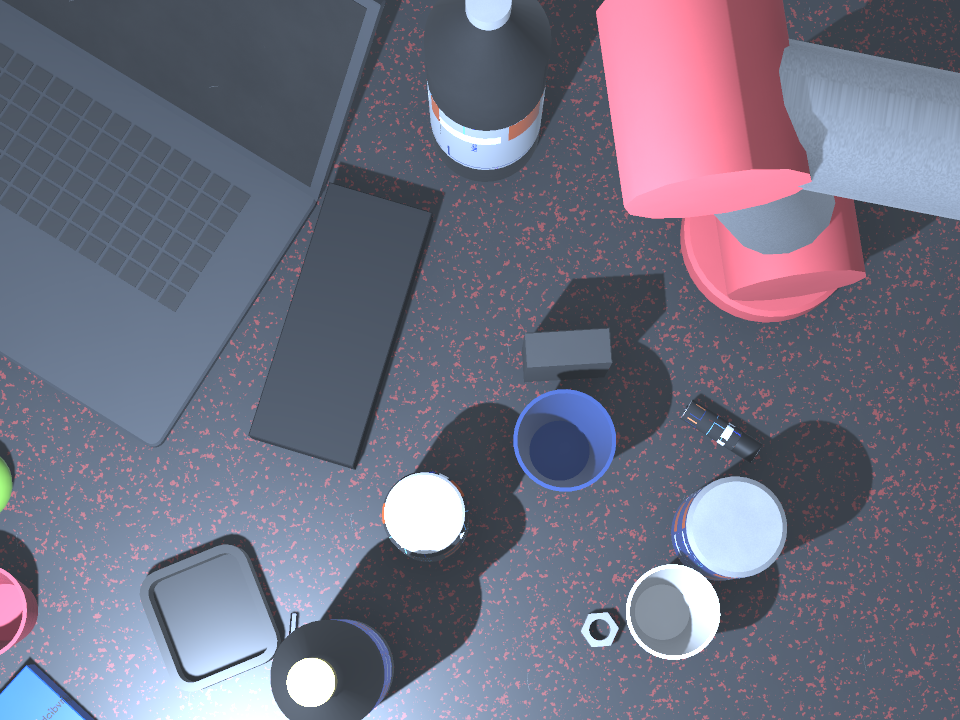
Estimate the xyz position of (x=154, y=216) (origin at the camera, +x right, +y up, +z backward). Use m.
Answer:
(-0.261, 0.115, -1.447)

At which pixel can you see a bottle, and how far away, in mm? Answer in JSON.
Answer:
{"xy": [331, 671], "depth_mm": 1112}

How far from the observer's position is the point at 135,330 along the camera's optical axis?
143.4cm

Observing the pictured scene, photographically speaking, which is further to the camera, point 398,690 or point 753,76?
point 398,690

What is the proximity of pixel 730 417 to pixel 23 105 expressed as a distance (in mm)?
623

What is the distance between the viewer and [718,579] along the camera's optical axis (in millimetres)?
1385

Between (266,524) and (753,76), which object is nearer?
(753,76)

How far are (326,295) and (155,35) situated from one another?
0.242 m

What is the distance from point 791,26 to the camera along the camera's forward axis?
148.3 cm

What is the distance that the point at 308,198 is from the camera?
4.755ft

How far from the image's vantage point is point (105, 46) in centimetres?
144.2

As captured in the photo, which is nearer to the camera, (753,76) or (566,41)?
(753,76)

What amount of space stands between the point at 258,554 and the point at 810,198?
0.521m

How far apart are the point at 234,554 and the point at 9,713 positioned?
0.208 m

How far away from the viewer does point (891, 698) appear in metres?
1.407

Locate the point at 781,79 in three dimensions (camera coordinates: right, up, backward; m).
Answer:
(0.163, 0.152, -0.974)

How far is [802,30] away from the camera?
4.865ft

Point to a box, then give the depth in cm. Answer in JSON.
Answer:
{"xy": [341, 326], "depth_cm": 141.5}

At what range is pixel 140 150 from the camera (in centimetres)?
145.4
